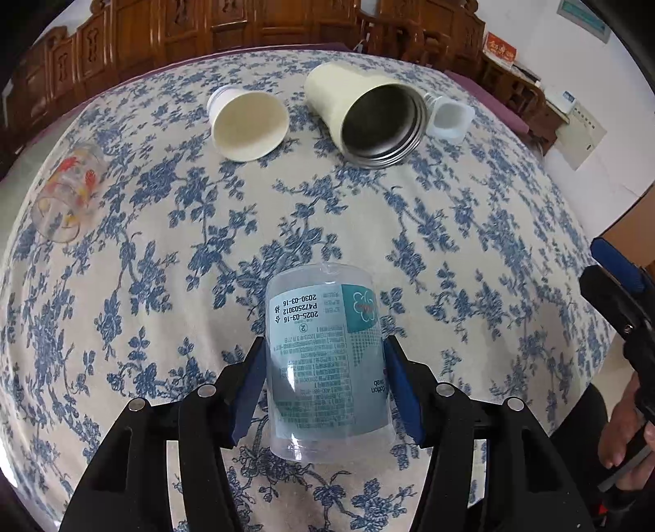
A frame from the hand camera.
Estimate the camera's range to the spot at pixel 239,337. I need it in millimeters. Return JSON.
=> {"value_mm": 145}
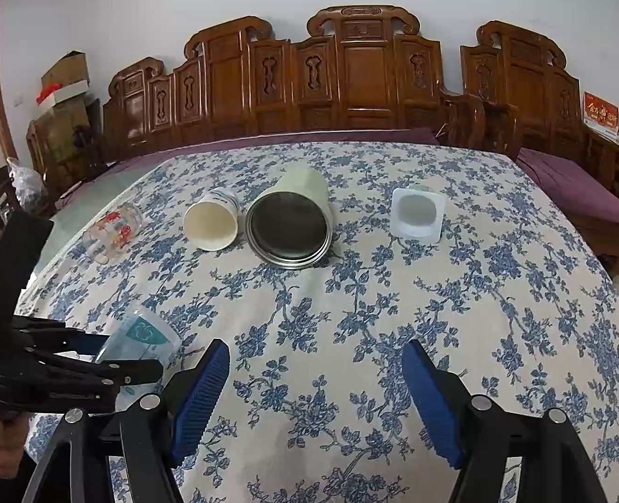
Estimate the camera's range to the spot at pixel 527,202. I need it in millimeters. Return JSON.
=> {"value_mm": 399}
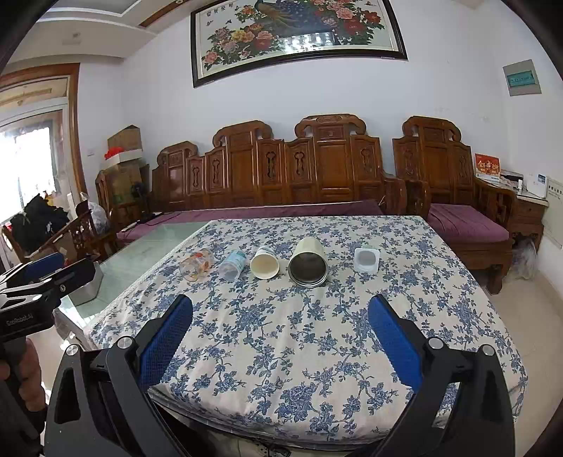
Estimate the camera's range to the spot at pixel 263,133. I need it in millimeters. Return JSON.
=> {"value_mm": 1536}
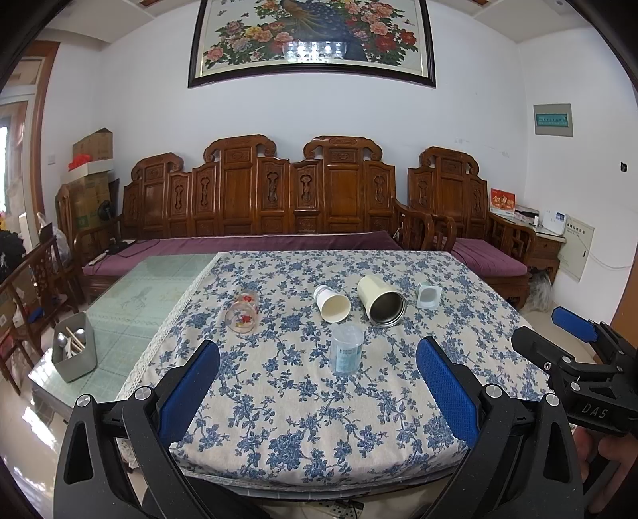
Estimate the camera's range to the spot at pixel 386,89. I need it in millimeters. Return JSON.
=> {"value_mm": 1321}
